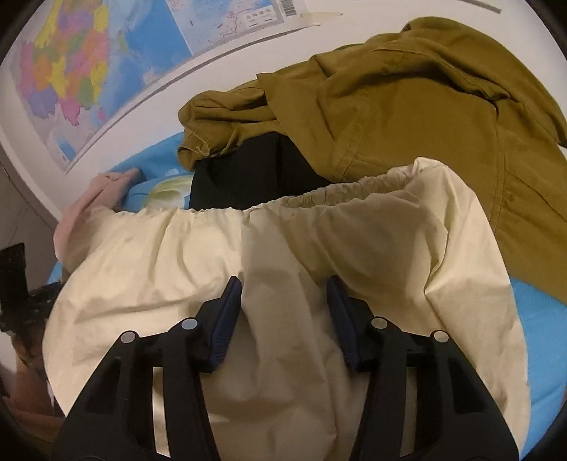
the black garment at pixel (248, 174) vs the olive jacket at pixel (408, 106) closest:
the olive jacket
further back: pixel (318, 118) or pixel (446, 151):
pixel (318, 118)
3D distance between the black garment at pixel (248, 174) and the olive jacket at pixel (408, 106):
13 cm
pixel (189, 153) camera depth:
24 cm
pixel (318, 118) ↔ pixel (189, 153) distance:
17 cm
